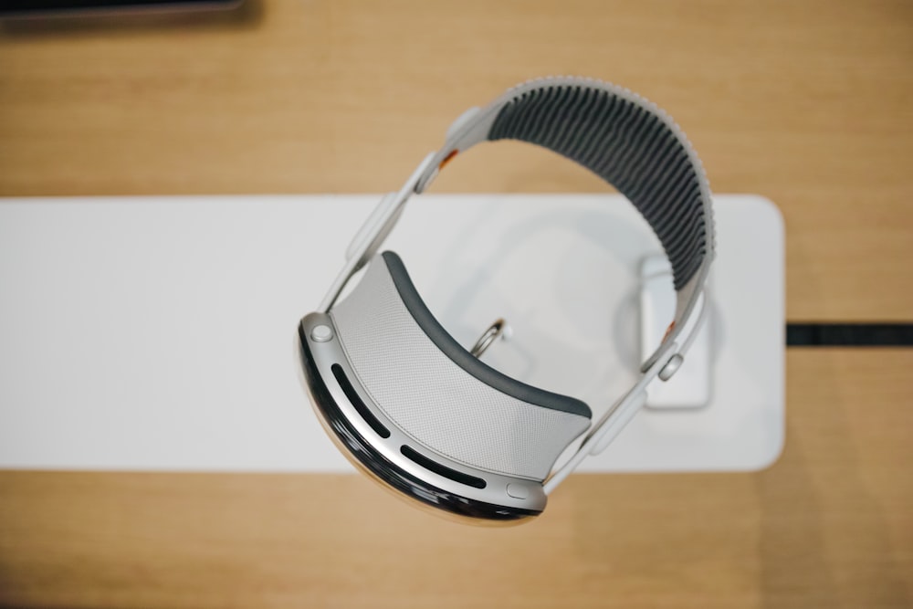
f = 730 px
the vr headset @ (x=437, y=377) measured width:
0.194 metres.
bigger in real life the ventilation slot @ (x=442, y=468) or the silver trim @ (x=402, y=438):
The silver trim.
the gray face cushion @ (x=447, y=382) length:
0.153 metres.
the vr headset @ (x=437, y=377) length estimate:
0.273 metres.
